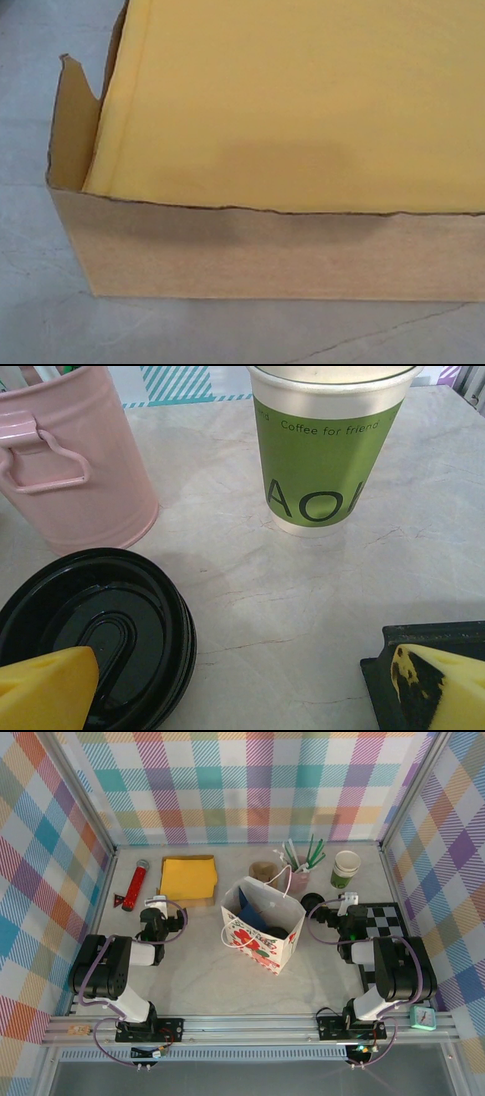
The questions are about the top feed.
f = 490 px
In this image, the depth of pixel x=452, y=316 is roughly 0.161 m.
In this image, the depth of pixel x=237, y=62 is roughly 0.191 m.
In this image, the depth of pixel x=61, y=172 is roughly 0.127 m.
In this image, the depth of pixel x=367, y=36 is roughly 0.206 m.
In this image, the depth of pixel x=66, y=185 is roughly 0.130 m.
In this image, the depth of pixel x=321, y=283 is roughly 0.148 m.
